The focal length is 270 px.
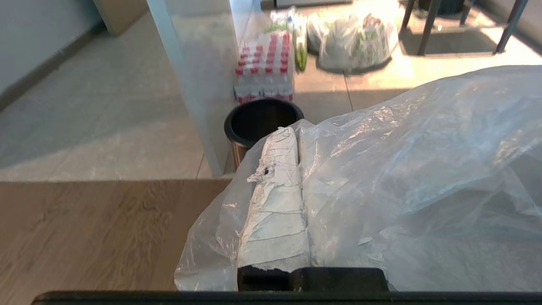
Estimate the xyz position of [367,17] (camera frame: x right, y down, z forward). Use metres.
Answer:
(0.478, -0.685, 1.350)

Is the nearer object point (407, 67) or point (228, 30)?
point (228, 30)

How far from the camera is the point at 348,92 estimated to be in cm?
132.8

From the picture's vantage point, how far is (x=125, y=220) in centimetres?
91.2

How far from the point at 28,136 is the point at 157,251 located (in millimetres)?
1022

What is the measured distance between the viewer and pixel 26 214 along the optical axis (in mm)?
960

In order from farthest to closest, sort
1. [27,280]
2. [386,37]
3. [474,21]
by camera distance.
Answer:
[474,21] > [386,37] > [27,280]

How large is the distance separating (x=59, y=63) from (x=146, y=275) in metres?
1.802

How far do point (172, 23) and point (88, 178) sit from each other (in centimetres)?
76.1

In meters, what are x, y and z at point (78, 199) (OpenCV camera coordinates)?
(-0.707, 0.166, 0.991)

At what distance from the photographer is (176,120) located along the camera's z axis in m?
1.285

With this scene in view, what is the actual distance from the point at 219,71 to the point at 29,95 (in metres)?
1.376

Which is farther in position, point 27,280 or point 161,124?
point 161,124

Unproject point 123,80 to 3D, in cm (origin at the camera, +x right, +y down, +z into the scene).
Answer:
(-88.4, -43.9, 161.6)

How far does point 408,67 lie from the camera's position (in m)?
1.455

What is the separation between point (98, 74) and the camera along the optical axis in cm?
170.9

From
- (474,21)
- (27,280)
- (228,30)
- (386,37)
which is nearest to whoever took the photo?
(27,280)

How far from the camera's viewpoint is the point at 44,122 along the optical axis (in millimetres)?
1373

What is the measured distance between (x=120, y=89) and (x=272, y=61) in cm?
93.8

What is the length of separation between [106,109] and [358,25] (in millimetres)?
1348

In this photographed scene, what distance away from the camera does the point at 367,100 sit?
1.268 m

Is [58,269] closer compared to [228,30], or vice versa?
[58,269]

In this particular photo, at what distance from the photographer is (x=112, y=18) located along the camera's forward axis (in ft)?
6.763
